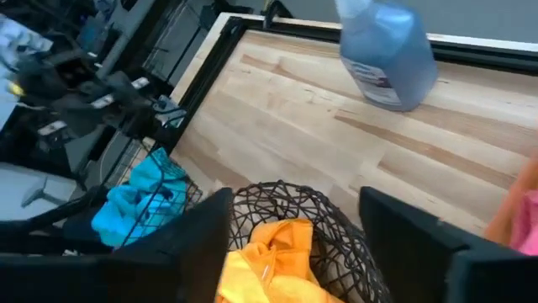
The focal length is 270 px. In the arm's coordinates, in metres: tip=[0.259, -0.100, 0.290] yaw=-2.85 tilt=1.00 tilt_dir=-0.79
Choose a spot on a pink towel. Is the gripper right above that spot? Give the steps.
Pink towel: at (524, 239)
Spot straight below the gripper: (431, 263)
Gap right in the picture ≈ 0.091 m
Gap up in the picture ≈ 0.015 m
Picture right, in the arm's axes = (cos(yaw), sin(yaw)) = (cos(-2.85), sin(-2.85)) = (-0.958, -0.287)
Picture up, in the arm's axes = (-sin(yaw), cos(yaw)) = (0.287, -0.958)
Move = gap right × picture right + gap up × picture up = 0.091 × (-0.958, -0.287) + 0.015 × (0.287, -0.958) = (-0.083, -0.040) m
New position = tip + move = (0.259, -0.100) + (-0.083, -0.040) = (0.176, -0.140) m
Length of the move = √((-0.083)² + (-0.040)²) = 0.092 m
Lined up (within 0.02 m)? 0.092 ≥ 0.02, so no
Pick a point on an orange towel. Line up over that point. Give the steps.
Orange towel: at (267, 276)
Spot straight below the gripper: (431, 263)
Gap right in the picture ≈ -0.187 m
Gap up in the picture ≈ -0.012 m
Picture right, in the arm's axes = (cos(yaw), sin(yaw)) = (cos(-2.85), sin(-2.85)) = (-0.958, -0.287)
Picture up, in the arm's axes = (-sin(yaw), cos(yaw)) = (0.287, -0.958)
Move = gap right × picture right + gap up × picture up = -0.187 × (-0.958, -0.287) + (-0.012) × (0.287, -0.958) = (0.176, 0.065) m
New position = tip + move = (0.259, -0.100) + (0.176, 0.065) = (0.435, -0.035) m
Length of the move = √(0.176² + 0.065²) = 0.188 m
Lined up before moving (within 0.02 m)? 0.188 ≥ 0.02, so no
